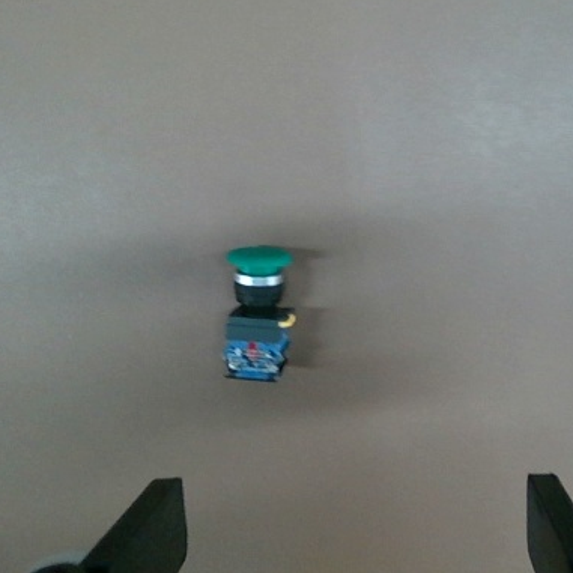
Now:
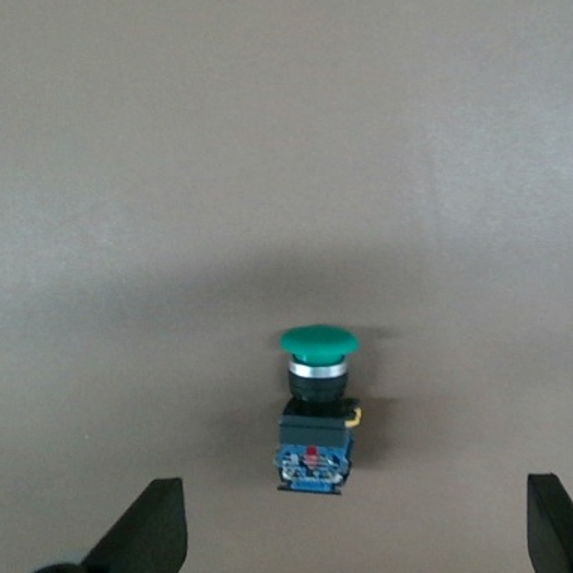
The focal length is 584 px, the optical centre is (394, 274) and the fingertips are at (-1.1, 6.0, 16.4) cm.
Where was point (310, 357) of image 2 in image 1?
[251, 269]
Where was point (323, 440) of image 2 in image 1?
[262, 337]
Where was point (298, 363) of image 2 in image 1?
[241, 274]
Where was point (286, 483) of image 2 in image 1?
[232, 372]
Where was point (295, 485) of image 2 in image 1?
[239, 373]
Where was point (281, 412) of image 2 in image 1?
[229, 315]
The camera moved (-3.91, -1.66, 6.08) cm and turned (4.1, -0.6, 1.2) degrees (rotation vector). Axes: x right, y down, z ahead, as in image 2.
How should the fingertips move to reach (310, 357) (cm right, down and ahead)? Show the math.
Match in image 1: (251, 269)
Lens distortion: small
Corrected for the turn = (251, 269) rotated by (-4.1, 0.6, -1.2) degrees = (258, 314)
Shift in x = 258 − 310 = -52 px
Pixels from centre = 258 − 394 = -136 px
Depth = (focal length × move right − pixels from centre × move ahead) / shift = (584 × (-3.91) − (-136) × 6.08) / (-52) = (-2283.44 − (-826.88)) / (-52) = -1456.56 / (-52) = 28.0 cm
Right of the camera = (x − centre x) × depth / focal length = (310 − 394) × 28.0 / 584 = -4.0 cm
Down from the camera = (y − centre y) × depth / focal length = (357 − 274) × 28.0 / 584 = 4.0 cm
From the fingertips = (right, down, depth) − fingertips = (-4.0, 4.0, 28.0) − (-1.1, 6.0, 16.4) = (-2.9, -2.0, 11.6) cm
Is that point where the fingertips would close? no
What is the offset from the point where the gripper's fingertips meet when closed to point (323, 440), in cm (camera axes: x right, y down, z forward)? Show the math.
Match in image 1: (262, 337)
Lens distortion: small
Corrected for the turn = (262, 337) rotated by (-4.1, 0.6, -1.2) degrees = (269, 382)
Shift in y = 382 − 440 = -58 px
Pixels from centre = 382 − 274 = 108 px
Depth = (focal length × move down − pixels from centre × move ahead) / shift = (584 × (-1.66) − 108 × 6.08) / (-58) = (-969.44 − 656.64) / (-58) = -1626.08 / (-58) = 28.0 cm
Right of the camera = (x − centre x) × depth / focal length = (323 − 394) × 28.0 / 584 = -3.4 cm
Down from the camera = (y − centre y) × depth / focal length = (440 − 274) × 28.0 / 584 = 8.0 cm
From the fingertips = (right, down, depth) − fingertips = (-3.4, 8.0, 28.0) − (-1.1, 6.0, 16.4) = (-2.3, 2.0, 11.6) cm
Is that point where the fingertips would close? no
